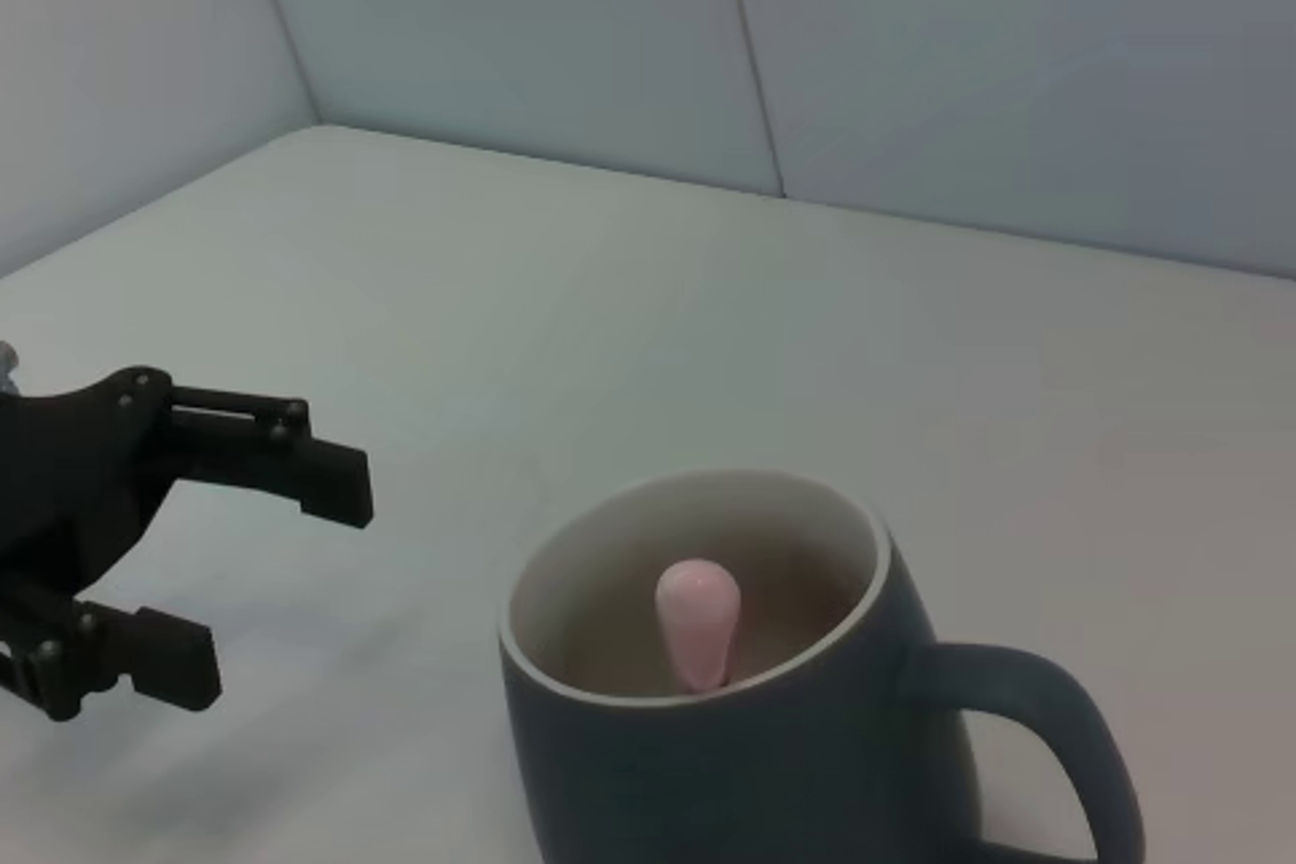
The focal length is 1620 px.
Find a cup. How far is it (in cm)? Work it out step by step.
Position in the image: (782, 817)
Opposite edges: (525, 780), (1052, 663)
Size in the image = √((1052 - 525)² + (780 - 663)²) = 540 px
True size ≈ 10.5 cm
Depth = focal length × true size / size in the image = 1620 × 10.5 / 540 = 31.5 cm
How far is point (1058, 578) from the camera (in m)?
0.426
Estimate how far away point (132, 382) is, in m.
0.412
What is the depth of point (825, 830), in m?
0.307
